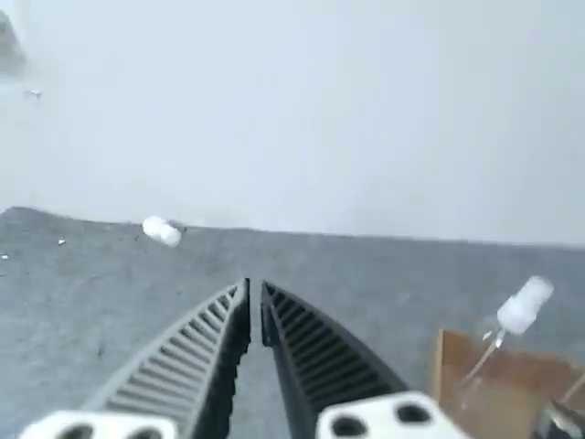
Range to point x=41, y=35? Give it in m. 0.449
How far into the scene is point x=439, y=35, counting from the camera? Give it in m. 0.402
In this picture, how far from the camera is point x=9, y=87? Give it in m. 0.500
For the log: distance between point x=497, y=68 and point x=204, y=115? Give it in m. 0.320
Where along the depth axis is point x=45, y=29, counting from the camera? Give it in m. 0.444
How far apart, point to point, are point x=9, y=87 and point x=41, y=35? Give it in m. 0.096
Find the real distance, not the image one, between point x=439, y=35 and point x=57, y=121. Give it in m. 0.461
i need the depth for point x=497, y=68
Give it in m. 0.416
